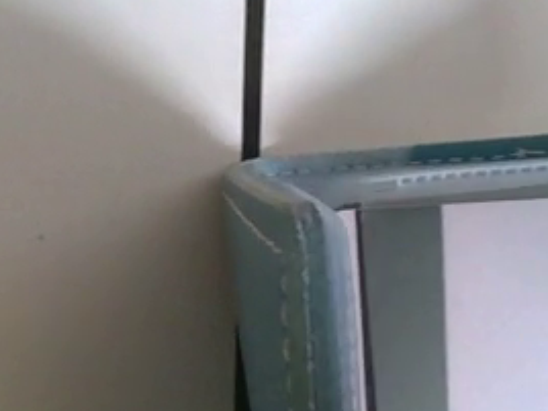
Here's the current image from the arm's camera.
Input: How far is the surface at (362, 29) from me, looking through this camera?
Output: 14.9 cm
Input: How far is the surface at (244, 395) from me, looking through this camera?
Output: 13.4 cm
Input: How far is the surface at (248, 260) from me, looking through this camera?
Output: 11.1 cm
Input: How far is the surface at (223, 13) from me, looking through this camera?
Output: 12.9 cm
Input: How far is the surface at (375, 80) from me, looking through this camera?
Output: 15.2 cm
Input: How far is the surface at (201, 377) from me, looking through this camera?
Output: 12.8 cm
